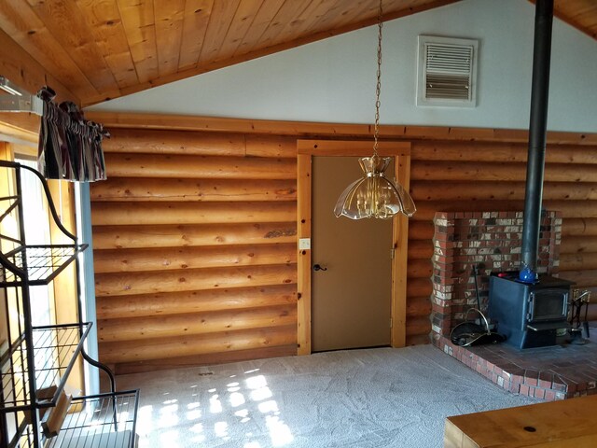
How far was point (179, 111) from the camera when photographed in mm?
3734

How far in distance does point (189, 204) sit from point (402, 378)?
8.07 feet

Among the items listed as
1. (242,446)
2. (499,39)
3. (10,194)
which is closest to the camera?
(10,194)

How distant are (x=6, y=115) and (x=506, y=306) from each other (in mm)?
4209

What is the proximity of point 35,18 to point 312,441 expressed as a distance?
9.30 ft

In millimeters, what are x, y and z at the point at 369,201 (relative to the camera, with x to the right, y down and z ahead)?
(412, -132, 2494)

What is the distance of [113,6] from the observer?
1804 millimetres

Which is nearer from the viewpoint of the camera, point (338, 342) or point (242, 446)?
point (242, 446)

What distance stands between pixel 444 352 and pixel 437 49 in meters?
3.05

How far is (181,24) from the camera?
2.37 m

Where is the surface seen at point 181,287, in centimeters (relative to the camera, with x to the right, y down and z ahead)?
(-107, 58, 396)

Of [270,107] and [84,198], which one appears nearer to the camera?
[84,198]

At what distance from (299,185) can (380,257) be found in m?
1.13

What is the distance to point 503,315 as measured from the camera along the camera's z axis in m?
4.25

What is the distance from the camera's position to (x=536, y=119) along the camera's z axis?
4035 mm

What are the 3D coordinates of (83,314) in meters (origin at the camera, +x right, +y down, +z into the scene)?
(-1.59, 0.67, 3.20)

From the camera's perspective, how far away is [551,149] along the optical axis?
486cm

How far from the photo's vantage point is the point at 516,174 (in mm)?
4734

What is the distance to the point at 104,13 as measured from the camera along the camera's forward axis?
1855 millimetres

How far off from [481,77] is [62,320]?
4414mm

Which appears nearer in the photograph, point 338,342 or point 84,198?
point 84,198

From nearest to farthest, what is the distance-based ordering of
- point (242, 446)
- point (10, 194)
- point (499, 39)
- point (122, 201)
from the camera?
point (10, 194)
point (242, 446)
point (122, 201)
point (499, 39)

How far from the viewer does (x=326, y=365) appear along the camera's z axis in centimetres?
409
